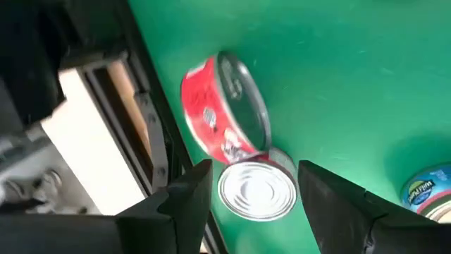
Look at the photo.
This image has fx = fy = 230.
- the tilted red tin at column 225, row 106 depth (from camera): 0.148 meters
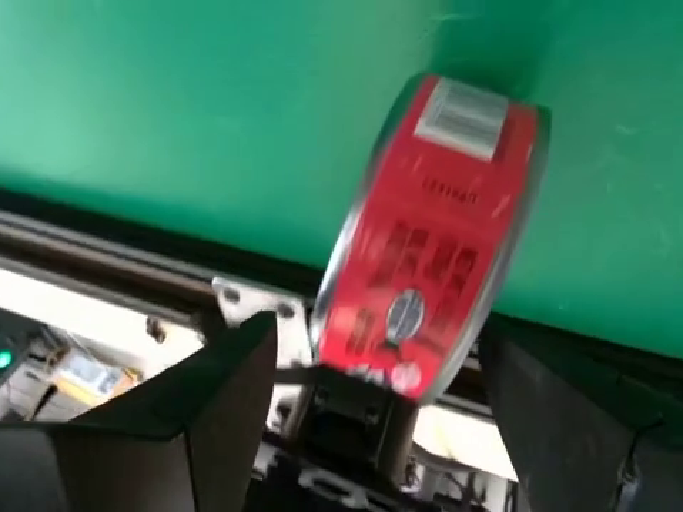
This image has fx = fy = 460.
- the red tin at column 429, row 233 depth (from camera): 0.091 meters
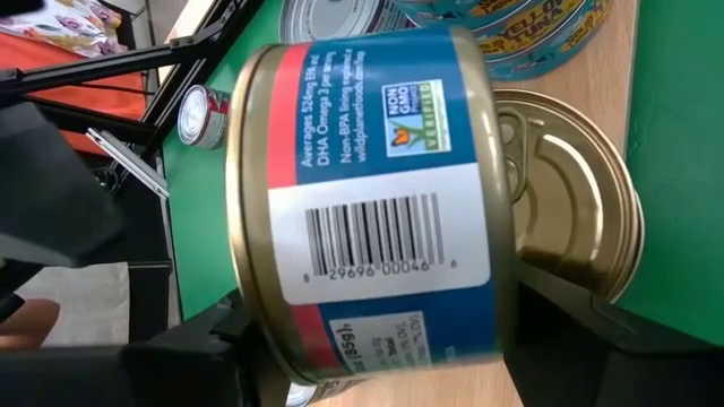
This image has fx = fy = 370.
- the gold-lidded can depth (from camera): 0.111 meters
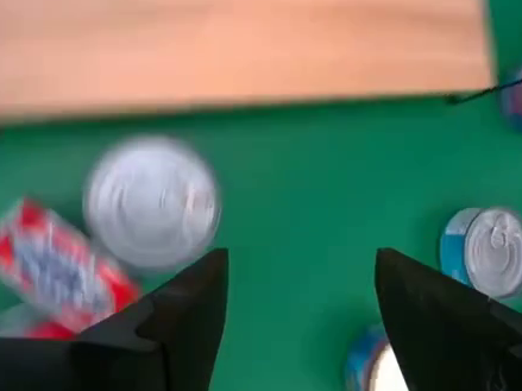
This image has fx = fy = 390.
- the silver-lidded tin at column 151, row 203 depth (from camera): 0.251 meters
